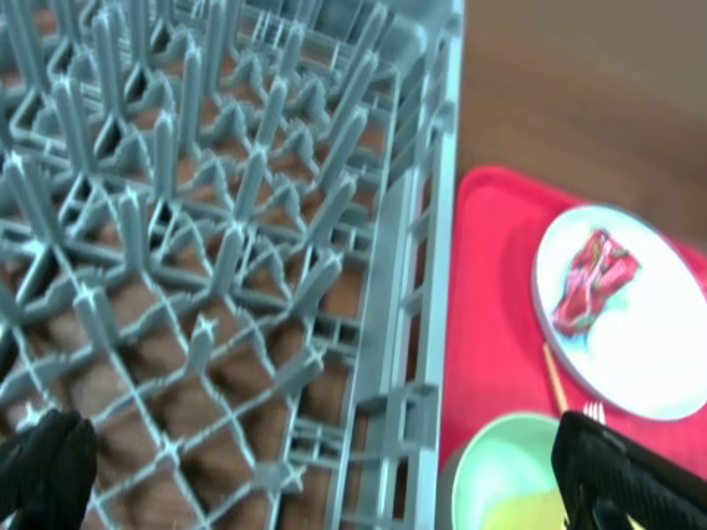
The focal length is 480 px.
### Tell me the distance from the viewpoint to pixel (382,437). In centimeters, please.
Looks like 27.4cm.

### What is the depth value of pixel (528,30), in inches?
Roughly 22.0in from the viewpoint.

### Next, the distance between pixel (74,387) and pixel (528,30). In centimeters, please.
Somewhere around 57.7cm.

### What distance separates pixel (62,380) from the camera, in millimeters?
Around 256mm.

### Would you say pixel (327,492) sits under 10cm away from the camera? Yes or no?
No

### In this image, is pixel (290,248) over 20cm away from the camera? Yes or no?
Yes

